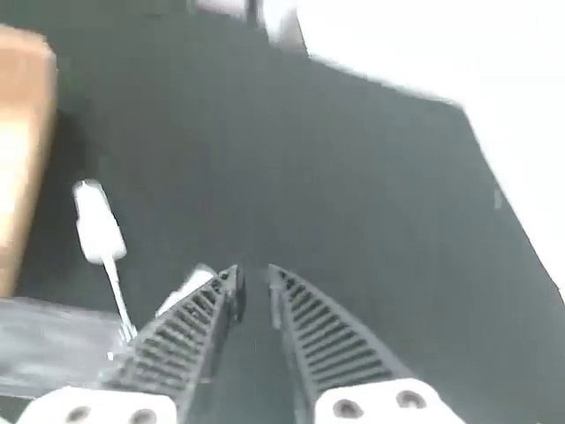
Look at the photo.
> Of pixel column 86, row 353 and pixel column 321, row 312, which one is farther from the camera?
Of pixel column 321, row 312 and pixel column 86, row 353, the one sitting further away is pixel column 86, row 353.
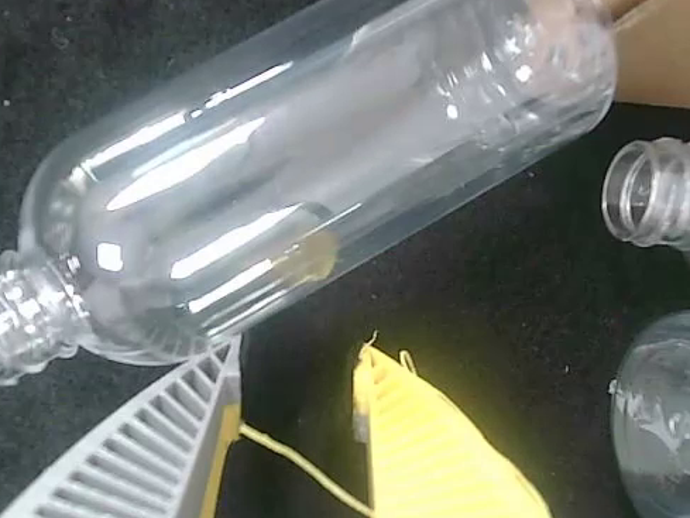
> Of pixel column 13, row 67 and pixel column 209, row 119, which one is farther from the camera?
Of pixel column 209, row 119 and pixel column 13, row 67, the one sitting further away is pixel column 13, row 67.
